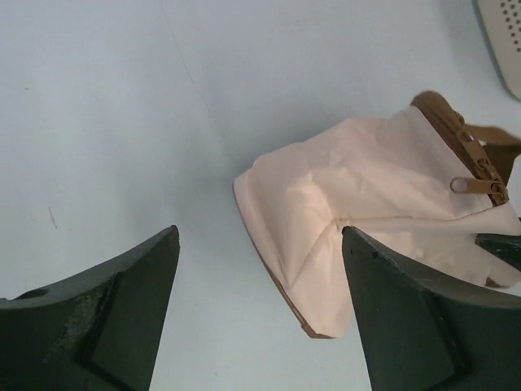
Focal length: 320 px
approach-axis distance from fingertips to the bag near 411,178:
2 inches
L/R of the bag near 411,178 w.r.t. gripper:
right
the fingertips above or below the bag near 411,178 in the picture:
below
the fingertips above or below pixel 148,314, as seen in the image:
above
